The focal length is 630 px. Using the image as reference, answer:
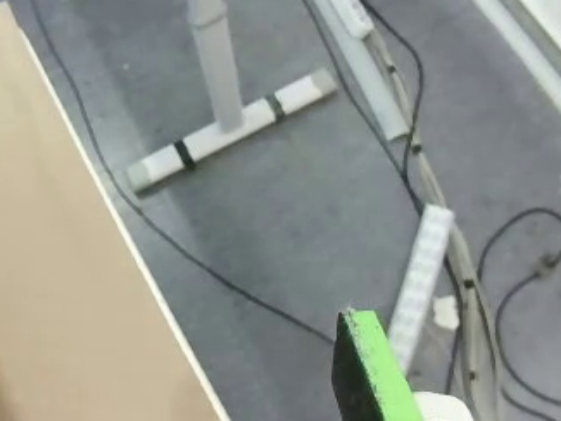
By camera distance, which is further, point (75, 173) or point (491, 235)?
point (491, 235)

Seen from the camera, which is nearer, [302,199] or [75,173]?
[75,173]

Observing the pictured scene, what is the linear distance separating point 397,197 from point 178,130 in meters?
0.536

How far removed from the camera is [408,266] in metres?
1.337

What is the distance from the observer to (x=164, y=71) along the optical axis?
1527mm

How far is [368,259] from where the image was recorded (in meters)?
1.366

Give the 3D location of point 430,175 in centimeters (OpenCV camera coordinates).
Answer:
(34.7, -7.9, 141.3)

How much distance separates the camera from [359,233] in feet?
4.554

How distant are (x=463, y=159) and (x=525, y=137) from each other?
0.602 ft

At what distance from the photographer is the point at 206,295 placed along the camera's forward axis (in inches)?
52.43

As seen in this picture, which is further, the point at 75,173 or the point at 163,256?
the point at 163,256

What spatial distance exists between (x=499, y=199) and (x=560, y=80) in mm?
405

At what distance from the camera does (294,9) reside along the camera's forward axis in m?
1.605

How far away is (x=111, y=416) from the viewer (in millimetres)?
377

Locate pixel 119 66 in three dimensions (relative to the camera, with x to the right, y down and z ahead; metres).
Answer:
(-0.404, -0.370, 1.531)

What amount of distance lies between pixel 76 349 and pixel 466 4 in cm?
151.9

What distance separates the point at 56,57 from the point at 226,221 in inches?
25.58

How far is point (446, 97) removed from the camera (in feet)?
4.887

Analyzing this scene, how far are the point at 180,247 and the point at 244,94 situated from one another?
16.41 inches

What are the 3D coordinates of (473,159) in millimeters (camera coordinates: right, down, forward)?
(457, -116, 1427)

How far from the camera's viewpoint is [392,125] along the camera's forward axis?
147.9 centimetres
